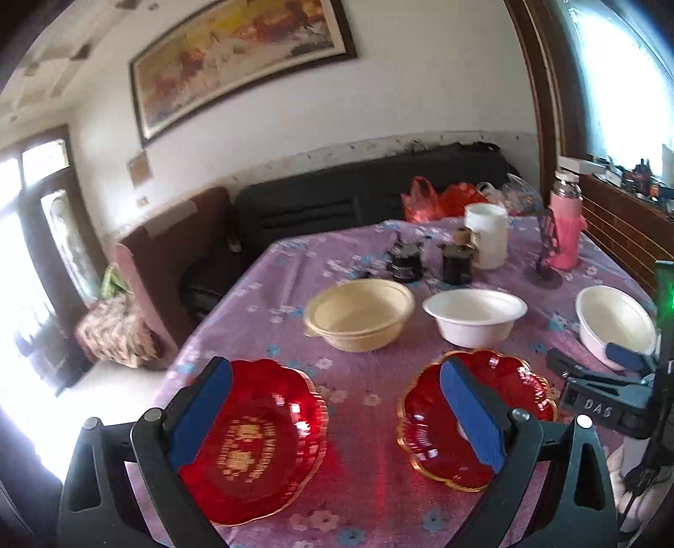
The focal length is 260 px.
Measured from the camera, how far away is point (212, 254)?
1487mm

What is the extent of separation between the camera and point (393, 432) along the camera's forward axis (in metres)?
0.230

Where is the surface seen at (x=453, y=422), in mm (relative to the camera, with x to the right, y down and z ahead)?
(116, 138, 214)

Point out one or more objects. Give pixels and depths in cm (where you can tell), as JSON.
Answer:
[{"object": "small white bowl", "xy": [473, 316]}, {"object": "big red plate", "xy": [252, 443], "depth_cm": 23.7}, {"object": "cream bowl", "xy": [358, 314], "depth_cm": 39.9}, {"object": "smaller red plate", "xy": [437, 428], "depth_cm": 21.0}]

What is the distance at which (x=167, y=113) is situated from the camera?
143.0 cm

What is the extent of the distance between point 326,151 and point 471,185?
37.91 inches

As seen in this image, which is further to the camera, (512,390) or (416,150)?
(416,150)

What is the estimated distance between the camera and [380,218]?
1.397m

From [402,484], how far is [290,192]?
157.4cm

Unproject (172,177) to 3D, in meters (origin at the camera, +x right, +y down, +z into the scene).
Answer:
(-1.403, -0.910, 1.744)

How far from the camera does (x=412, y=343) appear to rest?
12.91 inches

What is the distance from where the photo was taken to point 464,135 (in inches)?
53.05

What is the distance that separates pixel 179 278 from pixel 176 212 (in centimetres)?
38.5

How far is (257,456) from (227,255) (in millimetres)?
1420

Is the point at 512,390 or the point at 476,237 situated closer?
the point at 512,390

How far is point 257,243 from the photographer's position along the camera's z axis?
5.205 feet

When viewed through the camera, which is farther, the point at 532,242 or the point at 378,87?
the point at 378,87

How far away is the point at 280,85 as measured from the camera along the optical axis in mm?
1330
